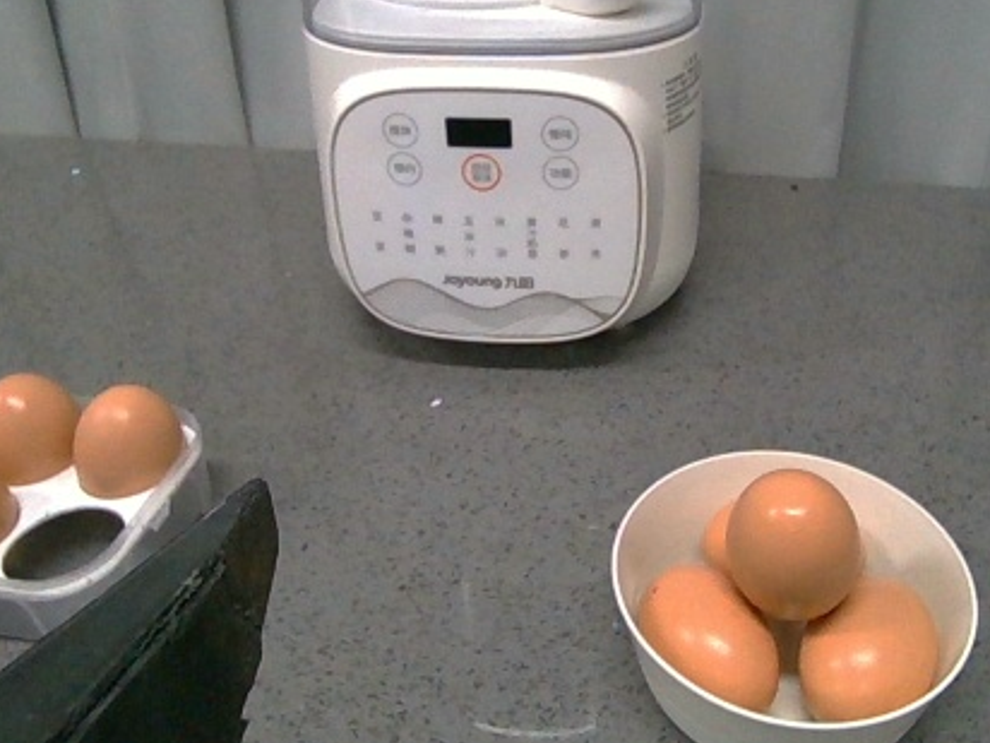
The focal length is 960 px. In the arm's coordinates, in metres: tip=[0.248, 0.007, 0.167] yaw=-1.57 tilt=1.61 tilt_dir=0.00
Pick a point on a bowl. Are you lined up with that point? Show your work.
Bowl: pixel (774, 741)
Going straight down, the gripper lands: below the image
Offset right in the image: about 0.049 m
Offset up in the image: about 0.114 m
Image right, in the arm's axes = (cos(yaw), sin(yaw)) = (cos(-1.57), sin(-1.57)) = (0.001, -1.000)
Image up, in the arm's axes = (-sin(yaw), cos(yaw)) = (1.000, 0.001)
Move = offset right * image right + offset up * image up = 0.049 * (0.001, -1.000) + 0.114 * (1.000, 0.001) = (0.114, -0.049) m
Target = tip + move = (0.248, 0.007) + (0.114, -0.049) = (0.362, -0.042) m
Length of the move = sqrt(0.114^2 + (-0.049)^2) = 0.124 m
Lined up (within 0.02 m)? 0.124 >= 0.02, so no
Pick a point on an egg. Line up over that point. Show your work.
Egg: pixel (871, 652)
Going straight down, the gripper lands: below the image
Offset right in the image: about 0.083 m
Offset up in the image: about 0.138 m
Image right, in the arm's axes = (cos(yaw), sin(yaw)) = (cos(-1.57), sin(-1.57)) = (0.001, -1.000)
Image up, in the arm's axes = (-sin(yaw), cos(yaw)) = (1.000, 0.001)
Move = offset right * image right + offset up * image up = 0.083 * (0.001, -1.000) + 0.138 * (1.000, 0.001) = (0.138, -0.083) m
Target = tip + move = (0.248, 0.007) + (0.138, -0.083) = (0.386, -0.076) m
Length of the move = sqrt(0.138^2 + (-0.083)^2) = 0.161 m
Lined up already (within 0.02 m)? 0.161 >= 0.02, so no
